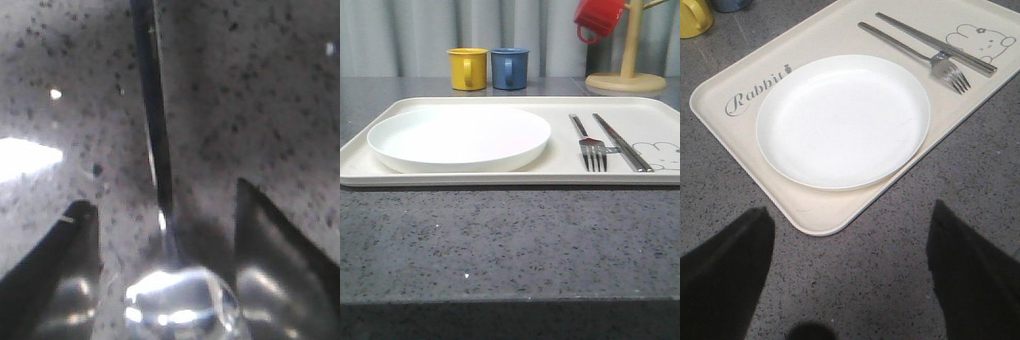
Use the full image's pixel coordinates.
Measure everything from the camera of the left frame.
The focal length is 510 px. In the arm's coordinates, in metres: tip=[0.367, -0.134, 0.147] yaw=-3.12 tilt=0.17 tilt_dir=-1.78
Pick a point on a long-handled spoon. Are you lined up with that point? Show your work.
Long-handled spoon: at (142, 44)
Where the gripper would land: (167, 184)
Offset right in the picture ~ -0.006 m
Offset up in the picture ~ 0.041 m
Picture right, in the arm's axes = (cos(yaw), sin(yaw)) = (cos(-3.12), sin(-3.12)) = (-1.000, -0.022)
Picture up, in the arm's axes = (-sin(yaw), cos(yaw)) = (0.022, -1.000)
Move = offset right * picture right + offset up * picture up = -0.006 * (-1.000, -0.022) + 0.041 * (0.022, -1.000) = (0.007, -0.041) m
Target = tip + move = (0.367, -0.134) + (0.007, -0.041) = (0.374, -0.175) m
Distance to move = sqrt(0.007**2 + (-0.041)**2) = 0.042 m
Lined up (within 0.02 m)? 0.042 >= 0.02, so no
